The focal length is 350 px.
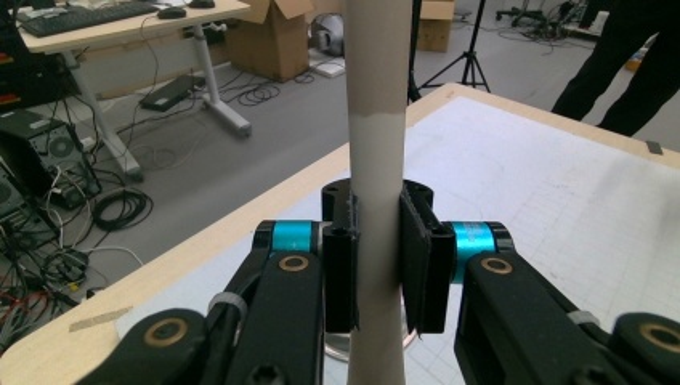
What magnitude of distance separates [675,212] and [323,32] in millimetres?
2408

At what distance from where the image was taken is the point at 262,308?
2.29 inches

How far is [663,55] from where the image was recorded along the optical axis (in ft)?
4.12

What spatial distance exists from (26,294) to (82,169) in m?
0.51

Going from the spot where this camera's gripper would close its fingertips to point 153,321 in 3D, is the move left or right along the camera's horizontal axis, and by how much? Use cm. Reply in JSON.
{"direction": "left", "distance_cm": 4.0}

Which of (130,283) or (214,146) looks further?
(214,146)

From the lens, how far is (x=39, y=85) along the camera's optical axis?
2065mm

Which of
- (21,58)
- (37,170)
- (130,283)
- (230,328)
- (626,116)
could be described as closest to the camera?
(230,328)

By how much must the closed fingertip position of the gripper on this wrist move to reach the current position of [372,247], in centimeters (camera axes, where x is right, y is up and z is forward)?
(-0.1, -0.7, -2.1)

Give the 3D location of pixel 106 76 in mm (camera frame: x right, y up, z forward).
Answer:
(-1076, 535, 1589)

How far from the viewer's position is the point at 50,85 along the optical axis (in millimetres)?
2099

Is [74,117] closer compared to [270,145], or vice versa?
[270,145]

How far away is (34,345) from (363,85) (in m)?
0.50

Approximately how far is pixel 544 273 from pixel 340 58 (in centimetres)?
242.0

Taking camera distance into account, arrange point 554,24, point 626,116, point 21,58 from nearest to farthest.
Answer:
point 626,116, point 21,58, point 554,24

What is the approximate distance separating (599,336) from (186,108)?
2330 mm

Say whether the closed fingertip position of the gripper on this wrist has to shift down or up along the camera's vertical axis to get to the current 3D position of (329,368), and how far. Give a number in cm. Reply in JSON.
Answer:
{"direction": "down", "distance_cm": 17.1}

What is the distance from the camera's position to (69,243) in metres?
1.30

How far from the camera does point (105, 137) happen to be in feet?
5.40

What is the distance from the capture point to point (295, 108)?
2100 mm

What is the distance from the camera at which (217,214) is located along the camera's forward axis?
4.706 ft

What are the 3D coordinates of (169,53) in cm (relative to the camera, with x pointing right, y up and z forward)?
(-85.7, 69.5, 173.3)

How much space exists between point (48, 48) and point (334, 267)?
147.1 cm

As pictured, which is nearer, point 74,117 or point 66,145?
point 66,145

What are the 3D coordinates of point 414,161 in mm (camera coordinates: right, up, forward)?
(132, 56, 622)

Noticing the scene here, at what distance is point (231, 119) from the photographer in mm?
1874

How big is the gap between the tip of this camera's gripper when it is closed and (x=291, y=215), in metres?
0.41
